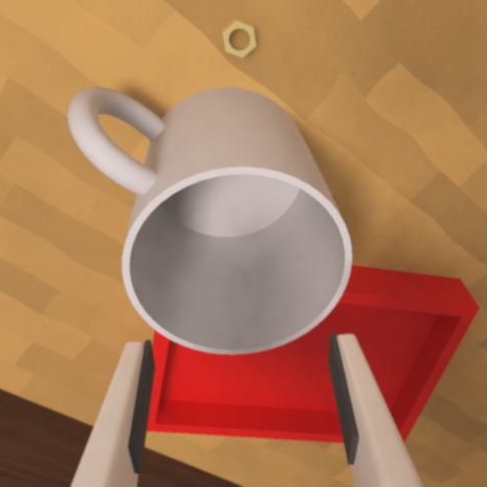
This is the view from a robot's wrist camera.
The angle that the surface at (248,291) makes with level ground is 89°.
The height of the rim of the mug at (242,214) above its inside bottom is 8 cm.
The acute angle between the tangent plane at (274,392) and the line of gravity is 90°.
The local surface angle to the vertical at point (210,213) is 90°.
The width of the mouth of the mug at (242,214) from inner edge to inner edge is 7 cm.
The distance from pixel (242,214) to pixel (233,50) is 8 cm.
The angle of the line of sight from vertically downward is 34°.
